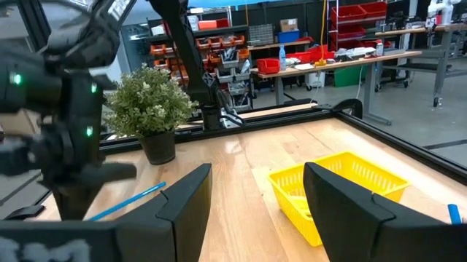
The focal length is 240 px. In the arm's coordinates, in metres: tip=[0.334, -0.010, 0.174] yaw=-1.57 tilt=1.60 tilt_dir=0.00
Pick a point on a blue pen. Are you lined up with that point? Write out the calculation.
Blue pen: at (111, 210)
Where the gripper would land, going straight down: below the picture
Error right in the picture ≈ -0.244 m
Error up in the picture ≈ 0.228 m
Picture right, in the arm's axes = (cos(yaw), sin(yaw)) = (cos(-1.57), sin(-1.57)) = (0.001, -1.000)
Picture up, in the arm's axes = (-sin(yaw), cos(yaw)) = (1.000, 0.001)
Move = error right * picture right + error up * picture up = -0.244 * (0.001, -1.000) + 0.228 * (1.000, 0.001) = (0.228, 0.244) m
Target = tip + move = (0.334, -0.010) + (0.228, 0.244) = (0.562, 0.234) m
Distance to move = sqrt(0.228^2 + 0.244^2) = 0.334 m
Lined up (within 0.02 m)? 0.334 >= 0.02, so no
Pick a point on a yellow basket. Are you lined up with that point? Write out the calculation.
Yellow basket: at (352, 167)
Where the gripper would land, going straight down: below the picture
Error right in the picture ≈ 0.158 m
Error up in the picture ≈ 0.240 m
Picture right, in the arm's axes = (cos(yaw), sin(yaw)) = (cos(-1.57), sin(-1.57)) = (0.001, -1.000)
Picture up, in the arm's axes = (-sin(yaw), cos(yaw)) = (1.000, 0.001)
Move = error right * picture right + error up * picture up = 0.158 * (0.001, -1.000) + 0.240 * (1.000, 0.001) = (0.240, -0.158) m
Target = tip + move = (0.334, -0.010) + (0.240, -0.158) = (0.574, -0.168) m
Distance to move = sqrt(0.240^2 + (-0.158)^2) = 0.287 m
Lined up (within 0.02 m)? 0.287 >= 0.02, so no
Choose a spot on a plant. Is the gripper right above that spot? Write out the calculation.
Plant: at (151, 105)
Where the gripper would land, going straight down: below the picture
Error right in the picture ≈ -0.190 m
Error up in the picture ≈ 0.374 m
Picture right, in the arm's axes = (cos(yaw), sin(yaw)) = (cos(-1.57), sin(-1.57)) = (0.001, -1.000)
Picture up, in the arm's axes = (-sin(yaw), cos(yaw)) = (1.000, 0.001)
Move = error right * picture right + error up * picture up = -0.190 * (0.001, -1.000) + 0.374 * (1.000, 0.001) = (0.374, 0.190) m
Target = tip + move = (0.334, -0.010) + (0.374, 0.190) = (0.708, 0.180) m
Distance to move = sqrt(0.374^2 + 0.190^2) = 0.419 m
Lined up (within 0.02 m)? 0.419 >= 0.02, so no
